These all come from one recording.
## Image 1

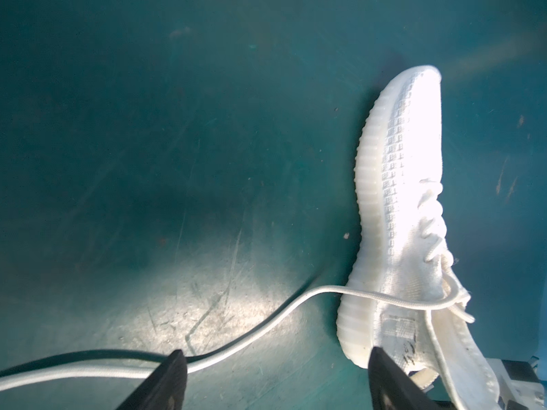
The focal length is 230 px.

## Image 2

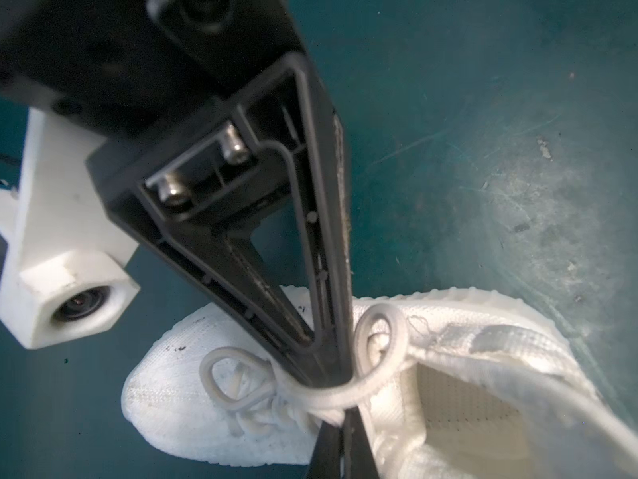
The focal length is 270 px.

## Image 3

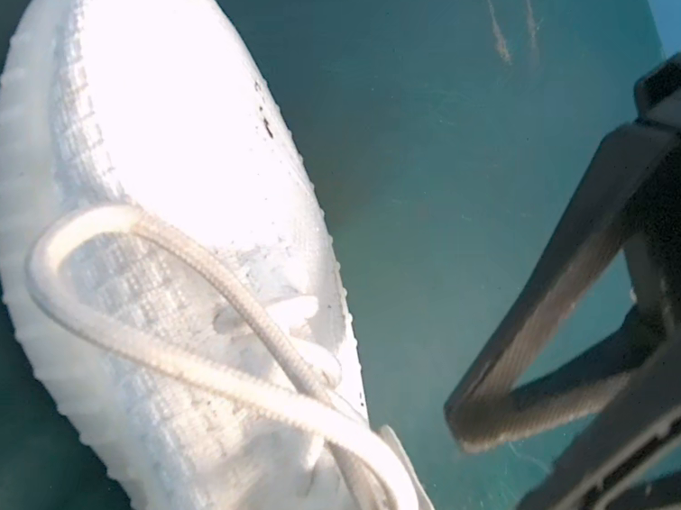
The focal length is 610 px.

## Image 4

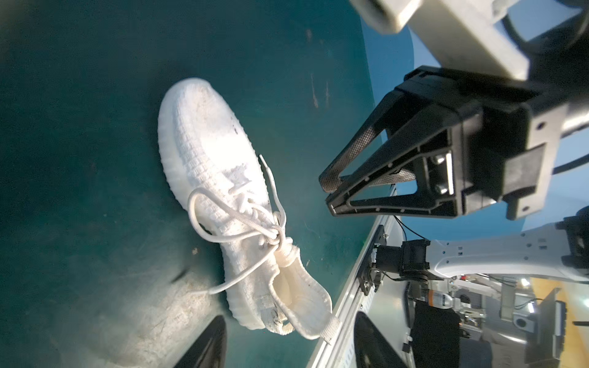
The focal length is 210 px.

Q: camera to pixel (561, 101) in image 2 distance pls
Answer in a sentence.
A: It's 14.9 cm away.
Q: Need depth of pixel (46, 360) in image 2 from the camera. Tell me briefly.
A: Looks like 23.8 cm.
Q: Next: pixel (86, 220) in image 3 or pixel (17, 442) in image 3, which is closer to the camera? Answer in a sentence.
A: Pixel (86, 220) in image 3 is closest.
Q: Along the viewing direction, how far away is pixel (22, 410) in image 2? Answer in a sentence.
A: That's 23.7 cm.
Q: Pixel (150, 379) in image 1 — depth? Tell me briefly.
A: Close to 7.1 cm.
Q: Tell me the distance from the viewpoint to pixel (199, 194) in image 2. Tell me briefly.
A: 7.1 cm.
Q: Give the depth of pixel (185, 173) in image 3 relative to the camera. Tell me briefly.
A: Looks like 14.2 cm.
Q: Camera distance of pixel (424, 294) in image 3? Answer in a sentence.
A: Pixel (424, 294) in image 3 sits about 25.5 cm away.
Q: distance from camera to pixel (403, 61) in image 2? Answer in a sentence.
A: It's roughly 18.5 cm from the lens.
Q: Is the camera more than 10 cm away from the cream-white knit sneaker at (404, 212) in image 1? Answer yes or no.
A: Yes.
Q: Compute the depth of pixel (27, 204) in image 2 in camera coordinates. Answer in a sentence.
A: The camera is 8.9 cm from pixel (27, 204) in image 2.
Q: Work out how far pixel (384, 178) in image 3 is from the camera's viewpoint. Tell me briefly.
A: About 24.8 cm from the camera.
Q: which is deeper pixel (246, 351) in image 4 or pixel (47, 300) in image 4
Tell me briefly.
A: Looks like pixel (246, 351) in image 4.
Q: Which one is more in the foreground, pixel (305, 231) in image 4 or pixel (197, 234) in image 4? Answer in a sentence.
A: The nearer one is pixel (197, 234) in image 4.
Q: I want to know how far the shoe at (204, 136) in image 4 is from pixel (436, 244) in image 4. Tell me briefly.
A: Roughly 47.0 cm in a straight line.
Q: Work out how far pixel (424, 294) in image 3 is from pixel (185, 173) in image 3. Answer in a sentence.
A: It's about 13.8 cm.
